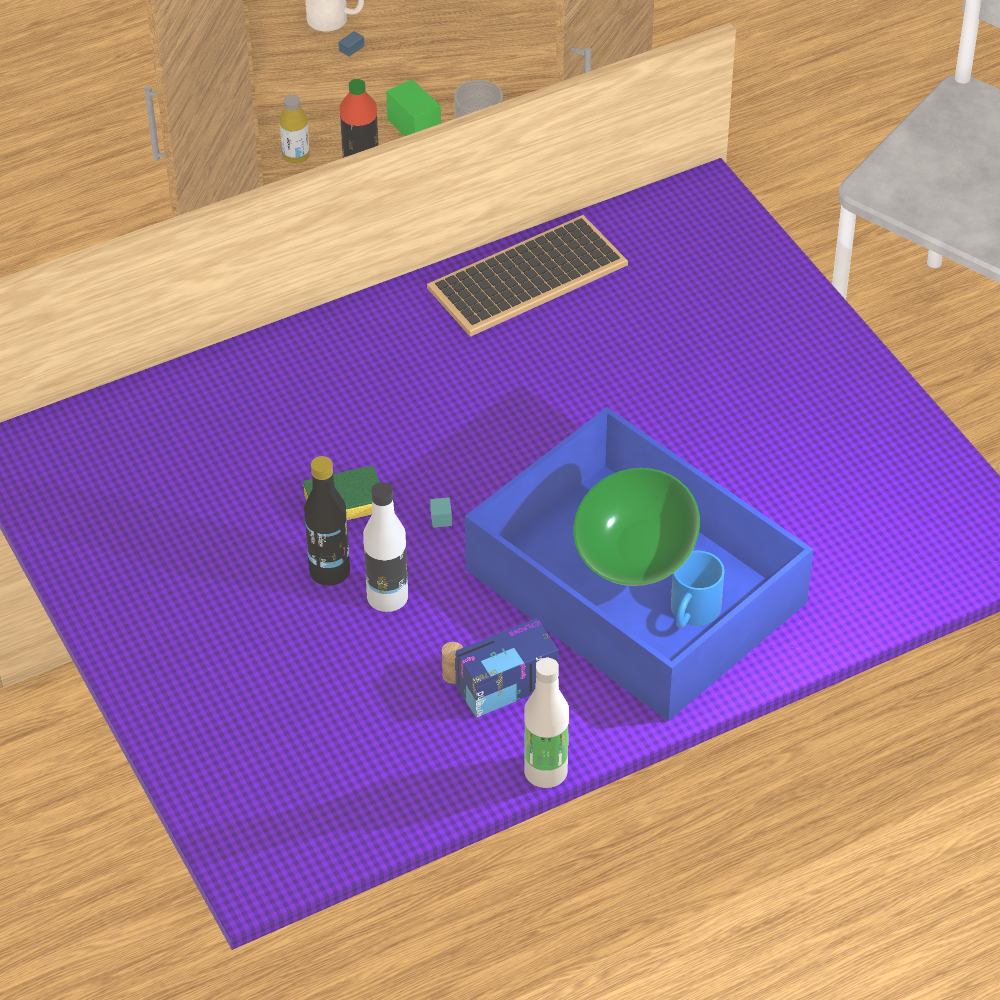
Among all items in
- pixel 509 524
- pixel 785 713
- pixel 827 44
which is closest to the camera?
pixel 509 524

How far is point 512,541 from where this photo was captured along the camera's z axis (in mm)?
4183

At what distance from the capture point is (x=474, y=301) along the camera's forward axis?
14.763ft

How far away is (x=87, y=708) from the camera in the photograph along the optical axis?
4757 millimetres

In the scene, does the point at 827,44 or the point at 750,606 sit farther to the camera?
the point at 827,44

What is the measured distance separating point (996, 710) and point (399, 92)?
5.201 feet

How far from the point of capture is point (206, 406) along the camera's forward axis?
437.2 cm

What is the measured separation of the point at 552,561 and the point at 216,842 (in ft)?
2.221

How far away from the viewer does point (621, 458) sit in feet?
13.901

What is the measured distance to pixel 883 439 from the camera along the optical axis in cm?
432.0

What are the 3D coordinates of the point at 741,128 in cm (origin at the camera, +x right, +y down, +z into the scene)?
(48.9, -75.3, 573.1)

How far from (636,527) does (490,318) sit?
0.548 meters

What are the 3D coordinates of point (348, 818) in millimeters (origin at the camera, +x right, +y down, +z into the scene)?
(-207, 434, 3856)

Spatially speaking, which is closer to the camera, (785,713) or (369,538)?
(369,538)

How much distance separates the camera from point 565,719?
12.452ft

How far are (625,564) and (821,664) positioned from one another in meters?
0.314

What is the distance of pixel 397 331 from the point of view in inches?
176.36
